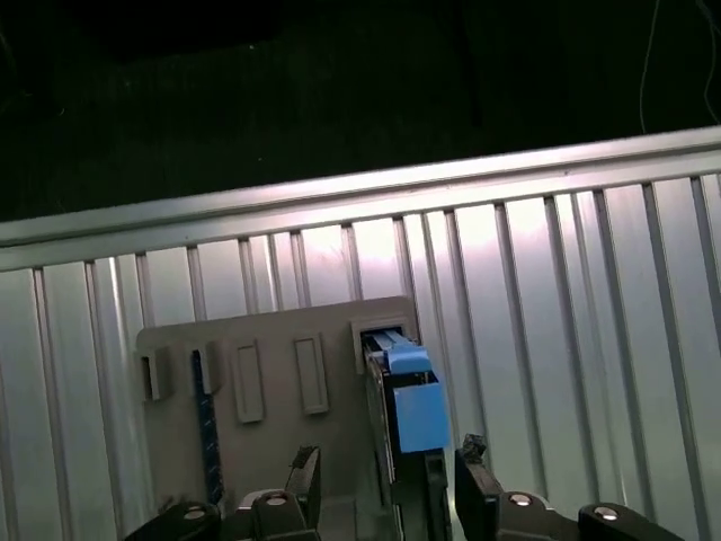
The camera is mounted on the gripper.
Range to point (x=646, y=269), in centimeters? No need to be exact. Roughly 34cm.
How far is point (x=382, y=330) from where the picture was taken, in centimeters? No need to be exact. Roughly 31cm.
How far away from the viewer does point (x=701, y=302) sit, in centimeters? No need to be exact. Roughly 34cm.
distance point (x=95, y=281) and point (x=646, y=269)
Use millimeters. Roughly 424mm.
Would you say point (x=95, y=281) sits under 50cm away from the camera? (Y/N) Y.
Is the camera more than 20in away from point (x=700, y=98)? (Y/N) Y.
